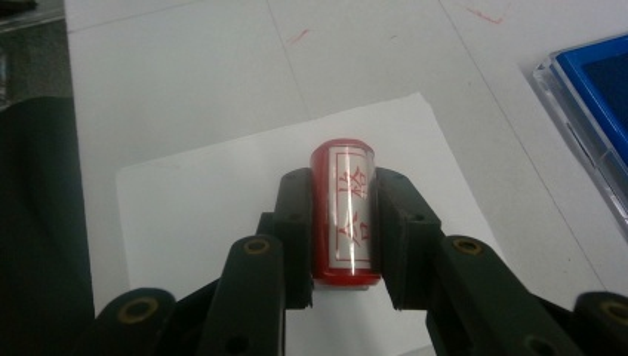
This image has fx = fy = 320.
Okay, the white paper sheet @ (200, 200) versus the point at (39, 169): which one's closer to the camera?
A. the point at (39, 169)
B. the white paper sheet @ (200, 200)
B. the white paper sheet @ (200, 200)
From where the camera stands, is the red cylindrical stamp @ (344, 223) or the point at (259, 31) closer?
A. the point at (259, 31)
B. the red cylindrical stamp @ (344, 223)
B. the red cylindrical stamp @ (344, 223)
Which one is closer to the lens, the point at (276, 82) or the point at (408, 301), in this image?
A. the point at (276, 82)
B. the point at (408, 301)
B. the point at (408, 301)
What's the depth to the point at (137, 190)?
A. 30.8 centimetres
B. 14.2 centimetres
B. 14.2 centimetres
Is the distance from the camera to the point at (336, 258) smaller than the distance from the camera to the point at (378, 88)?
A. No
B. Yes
B. Yes
